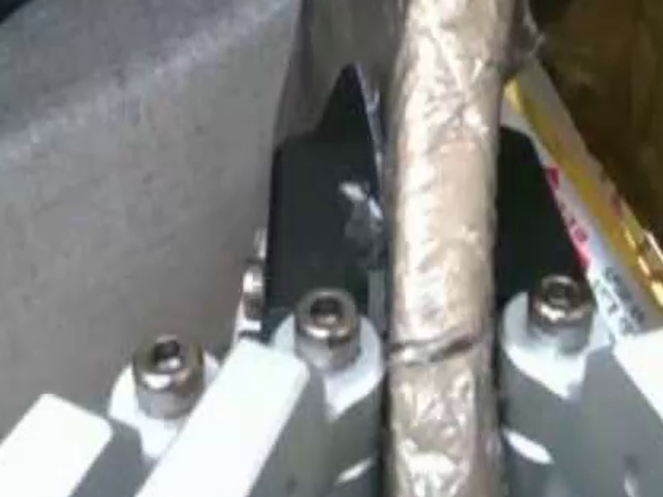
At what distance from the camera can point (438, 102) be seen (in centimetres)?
9.5

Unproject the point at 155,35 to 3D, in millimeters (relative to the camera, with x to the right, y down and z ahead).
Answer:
(-76, -69, 319)

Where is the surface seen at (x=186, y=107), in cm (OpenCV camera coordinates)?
(-6.5, -4.7, 33.1)

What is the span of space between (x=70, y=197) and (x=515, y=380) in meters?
0.275

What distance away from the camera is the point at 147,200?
0.351m

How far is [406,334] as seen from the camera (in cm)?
9.3

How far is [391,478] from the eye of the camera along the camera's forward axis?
93 millimetres

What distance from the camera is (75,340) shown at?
38.7 cm

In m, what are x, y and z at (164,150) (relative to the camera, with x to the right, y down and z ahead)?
(-0.076, -0.033, 0.339)

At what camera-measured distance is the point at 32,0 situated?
318 mm

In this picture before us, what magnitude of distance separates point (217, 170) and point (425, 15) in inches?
10.69

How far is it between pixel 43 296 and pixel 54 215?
4.0 cm

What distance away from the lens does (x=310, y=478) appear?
87 mm

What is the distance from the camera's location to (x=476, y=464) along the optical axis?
9.2cm

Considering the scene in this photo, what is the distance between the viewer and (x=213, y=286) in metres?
0.408
